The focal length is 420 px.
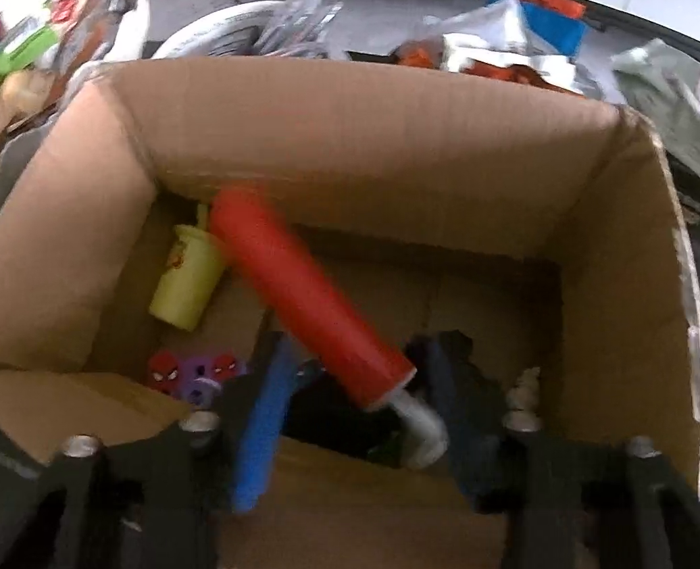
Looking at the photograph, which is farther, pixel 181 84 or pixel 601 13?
pixel 601 13

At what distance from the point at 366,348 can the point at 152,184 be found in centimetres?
15.4

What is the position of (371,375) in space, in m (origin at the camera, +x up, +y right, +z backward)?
(-0.024, 0.006, -0.107)

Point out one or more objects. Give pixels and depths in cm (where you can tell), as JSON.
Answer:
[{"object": "open cardboard box", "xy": [373, 169], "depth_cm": 15.2}, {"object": "white handle", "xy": [422, 430]}, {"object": "yellow cup", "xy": [187, 284], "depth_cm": 22.4}]

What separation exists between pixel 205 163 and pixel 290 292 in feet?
0.29

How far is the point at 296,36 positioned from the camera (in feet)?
0.87

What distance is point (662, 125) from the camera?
7.63 inches

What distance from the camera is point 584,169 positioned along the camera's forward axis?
0.417 feet

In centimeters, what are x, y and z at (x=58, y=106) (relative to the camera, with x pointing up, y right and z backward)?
(10.6, -18.9, -19.9)

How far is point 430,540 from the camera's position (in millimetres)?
91

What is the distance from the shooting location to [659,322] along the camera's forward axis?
0.307ft

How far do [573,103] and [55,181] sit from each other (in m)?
0.20

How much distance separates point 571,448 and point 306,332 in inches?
3.06

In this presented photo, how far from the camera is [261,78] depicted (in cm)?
13.4

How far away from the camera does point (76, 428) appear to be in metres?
0.10

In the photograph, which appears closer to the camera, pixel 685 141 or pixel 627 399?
pixel 627 399

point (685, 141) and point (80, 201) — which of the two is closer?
point (80, 201)

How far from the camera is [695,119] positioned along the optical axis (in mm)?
172
